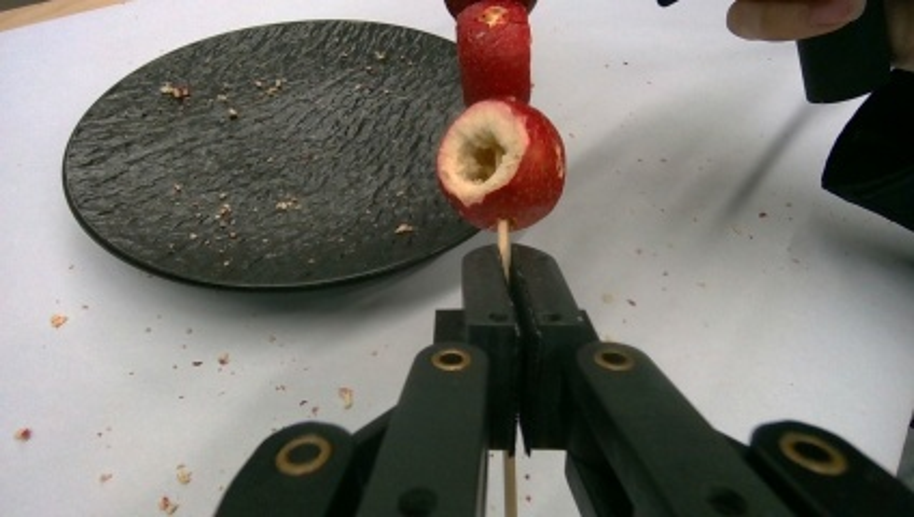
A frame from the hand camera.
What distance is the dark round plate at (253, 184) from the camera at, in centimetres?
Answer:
20.8 centimetres
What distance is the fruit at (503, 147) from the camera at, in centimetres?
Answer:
9.8 centimetres
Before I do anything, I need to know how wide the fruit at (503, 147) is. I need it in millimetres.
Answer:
27 millimetres
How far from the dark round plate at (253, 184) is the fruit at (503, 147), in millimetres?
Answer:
149 millimetres
